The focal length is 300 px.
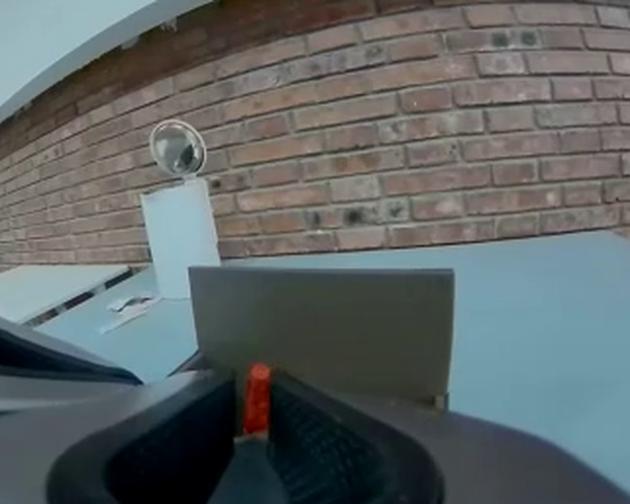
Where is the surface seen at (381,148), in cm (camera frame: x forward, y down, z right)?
(61.4, -21.7, 14.6)

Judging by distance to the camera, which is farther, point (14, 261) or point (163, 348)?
point (14, 261)

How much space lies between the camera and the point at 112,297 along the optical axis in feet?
1.75

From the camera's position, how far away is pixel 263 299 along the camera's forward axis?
165mm

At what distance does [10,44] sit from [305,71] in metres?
1.00

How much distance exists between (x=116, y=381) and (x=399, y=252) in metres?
0.62

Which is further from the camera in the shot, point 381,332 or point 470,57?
point 470,57

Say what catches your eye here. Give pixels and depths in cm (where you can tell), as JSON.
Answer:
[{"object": "holder", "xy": [334, 322], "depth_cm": 15.3}, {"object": "pen", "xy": [256, 397]}]

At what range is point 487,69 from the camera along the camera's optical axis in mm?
532

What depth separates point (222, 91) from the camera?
24.56 inches

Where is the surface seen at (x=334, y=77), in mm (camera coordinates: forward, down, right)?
(584, -372, 55)

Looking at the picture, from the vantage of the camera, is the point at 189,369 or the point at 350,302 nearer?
the point at 350,302

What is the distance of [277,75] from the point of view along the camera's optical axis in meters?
0.60

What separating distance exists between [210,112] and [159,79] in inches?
7.45

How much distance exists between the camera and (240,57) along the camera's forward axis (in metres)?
0.59

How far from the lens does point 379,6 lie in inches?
20.61

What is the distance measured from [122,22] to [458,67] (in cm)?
76.2

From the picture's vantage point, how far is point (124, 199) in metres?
0.75
